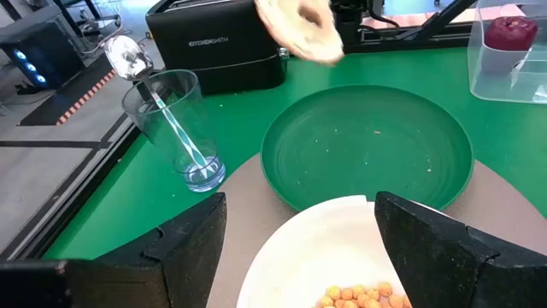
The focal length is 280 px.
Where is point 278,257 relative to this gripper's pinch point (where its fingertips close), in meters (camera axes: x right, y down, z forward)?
(-0.009, 0.059, 0.105)

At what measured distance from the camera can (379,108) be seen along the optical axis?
1.384 ft

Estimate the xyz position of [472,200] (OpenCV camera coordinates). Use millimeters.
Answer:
(222, 49, 311)

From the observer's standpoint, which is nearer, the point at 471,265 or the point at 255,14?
the point at 471,265

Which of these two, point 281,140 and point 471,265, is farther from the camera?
point 281,140

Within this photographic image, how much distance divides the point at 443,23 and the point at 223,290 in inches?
23.21

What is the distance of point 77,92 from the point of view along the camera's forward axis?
9.256 feet

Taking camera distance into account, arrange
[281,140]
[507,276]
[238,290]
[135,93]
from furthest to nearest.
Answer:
[281,140] > [135,93] > [238,290] > [507,276]

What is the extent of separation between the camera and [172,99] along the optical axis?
0.353 metres

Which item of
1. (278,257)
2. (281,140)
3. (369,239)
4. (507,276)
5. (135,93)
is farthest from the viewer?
(281,140)

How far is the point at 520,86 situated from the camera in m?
0.390

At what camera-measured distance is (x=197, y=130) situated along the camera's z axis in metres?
0.329

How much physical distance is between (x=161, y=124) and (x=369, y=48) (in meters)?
0.467

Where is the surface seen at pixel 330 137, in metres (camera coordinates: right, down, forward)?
(0.080, -0.029, 0.412)

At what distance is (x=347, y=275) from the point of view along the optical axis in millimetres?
253

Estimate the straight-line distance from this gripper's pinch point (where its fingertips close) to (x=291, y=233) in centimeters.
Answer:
12.1

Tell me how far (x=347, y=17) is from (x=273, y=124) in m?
0.319

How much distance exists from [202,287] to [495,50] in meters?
0.468

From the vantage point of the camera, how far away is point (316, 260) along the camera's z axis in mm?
246

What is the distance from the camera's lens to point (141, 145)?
495mm

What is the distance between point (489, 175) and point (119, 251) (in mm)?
395

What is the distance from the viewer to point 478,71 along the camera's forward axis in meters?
0.402

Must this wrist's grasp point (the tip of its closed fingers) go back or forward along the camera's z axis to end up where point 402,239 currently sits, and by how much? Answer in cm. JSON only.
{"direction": "back", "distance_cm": 2.3}

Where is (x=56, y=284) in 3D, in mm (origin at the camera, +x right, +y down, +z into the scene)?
(-28, 17, 35)

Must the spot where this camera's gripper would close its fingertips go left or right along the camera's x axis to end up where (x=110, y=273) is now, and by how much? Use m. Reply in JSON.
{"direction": "left", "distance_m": 0.036}

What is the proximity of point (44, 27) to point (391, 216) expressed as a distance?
12.656 feet

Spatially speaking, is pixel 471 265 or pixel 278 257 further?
pixel 278 257
